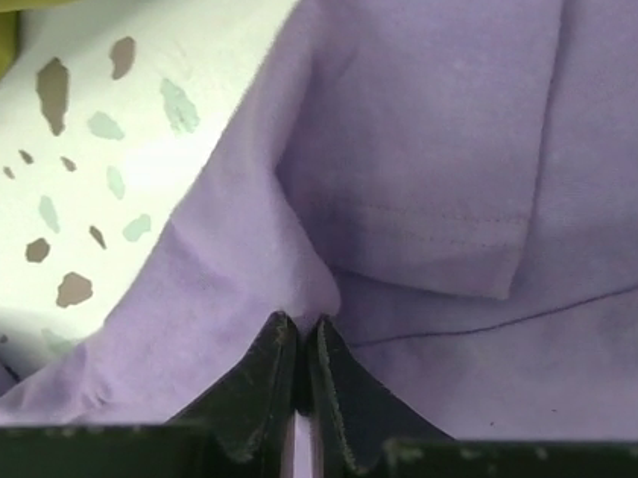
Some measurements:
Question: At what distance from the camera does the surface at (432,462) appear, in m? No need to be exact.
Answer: approx. 0.03m

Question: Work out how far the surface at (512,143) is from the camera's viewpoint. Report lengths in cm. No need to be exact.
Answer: approx. 14cm

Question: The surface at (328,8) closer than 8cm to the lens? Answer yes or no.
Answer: no

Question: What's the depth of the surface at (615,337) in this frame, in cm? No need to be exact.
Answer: approx. 15cm

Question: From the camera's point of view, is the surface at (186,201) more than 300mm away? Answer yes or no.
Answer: no

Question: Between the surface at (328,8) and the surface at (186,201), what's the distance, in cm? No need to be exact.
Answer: approx. 7cm

